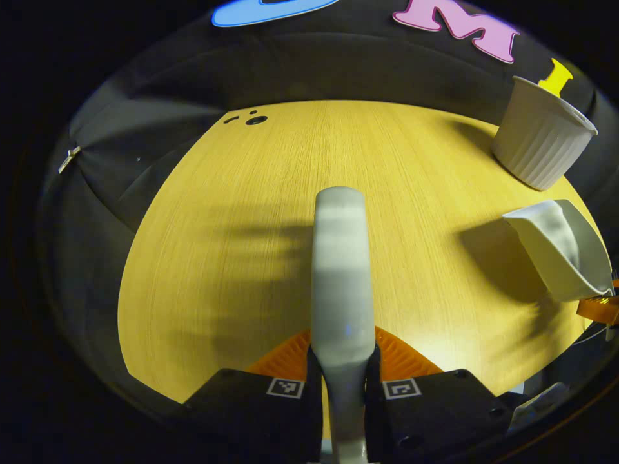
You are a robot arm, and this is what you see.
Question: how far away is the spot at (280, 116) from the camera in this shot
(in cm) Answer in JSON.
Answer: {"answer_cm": 43.8}

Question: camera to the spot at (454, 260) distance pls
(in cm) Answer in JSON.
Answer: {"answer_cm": 19.8}

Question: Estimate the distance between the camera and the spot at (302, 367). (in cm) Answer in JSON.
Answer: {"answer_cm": 8.4}

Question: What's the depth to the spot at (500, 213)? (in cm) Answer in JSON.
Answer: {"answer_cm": 22.3}

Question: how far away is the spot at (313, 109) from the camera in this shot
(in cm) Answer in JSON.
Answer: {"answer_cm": 44.9}

